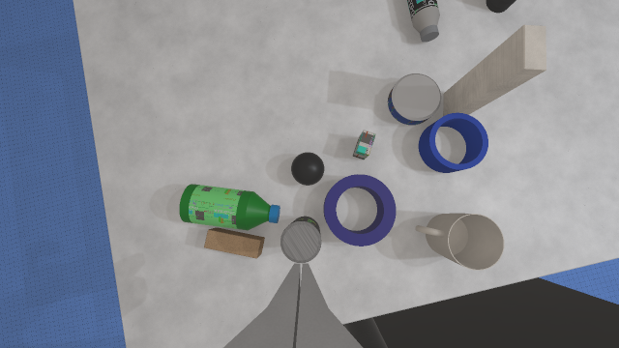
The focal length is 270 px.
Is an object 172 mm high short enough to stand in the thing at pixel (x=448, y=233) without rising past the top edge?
no
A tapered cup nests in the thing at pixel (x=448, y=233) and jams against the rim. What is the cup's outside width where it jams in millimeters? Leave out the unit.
77
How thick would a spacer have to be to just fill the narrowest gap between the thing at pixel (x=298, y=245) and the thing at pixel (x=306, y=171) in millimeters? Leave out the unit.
53
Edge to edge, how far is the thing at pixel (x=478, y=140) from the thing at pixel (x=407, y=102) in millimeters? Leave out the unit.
11
